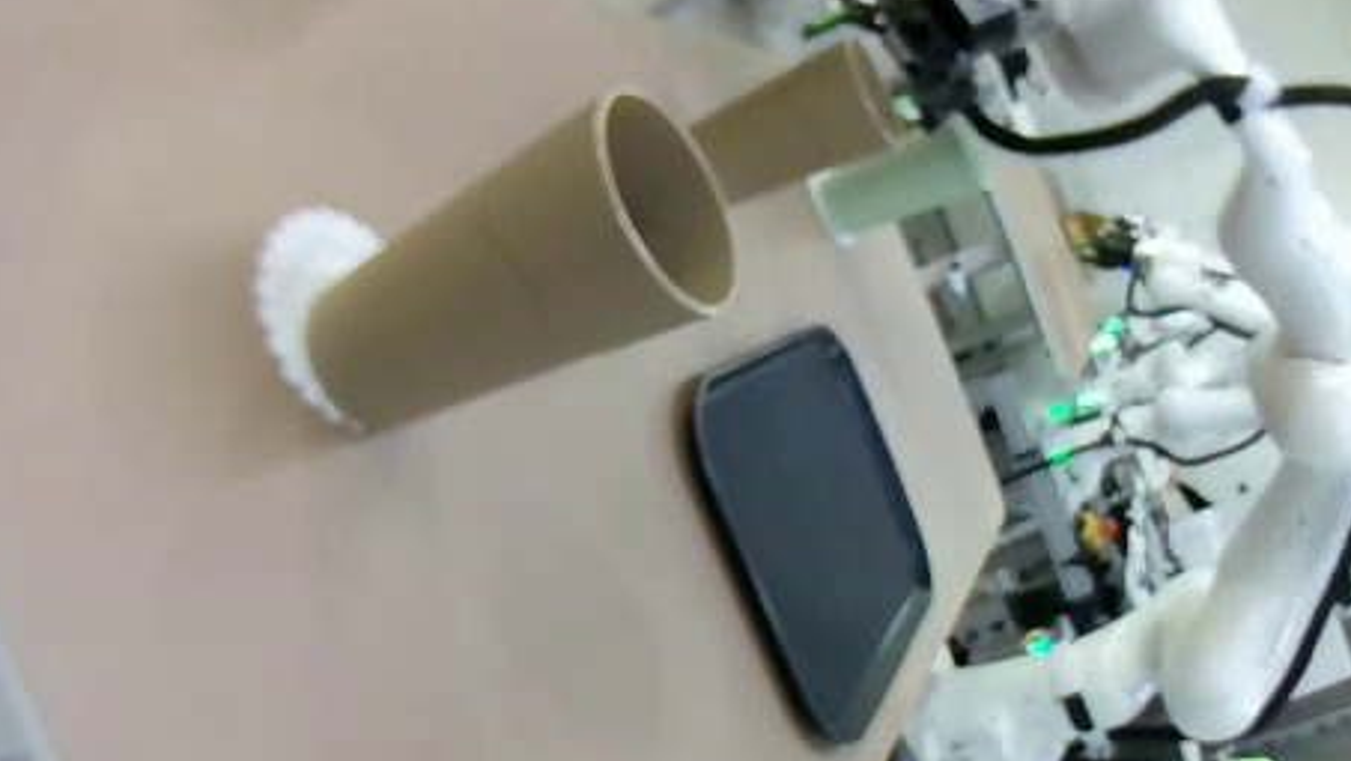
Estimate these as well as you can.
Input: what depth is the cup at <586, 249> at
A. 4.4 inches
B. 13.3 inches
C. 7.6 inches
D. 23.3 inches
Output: B.
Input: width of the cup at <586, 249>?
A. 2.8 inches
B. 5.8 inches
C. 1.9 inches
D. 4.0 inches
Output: A.
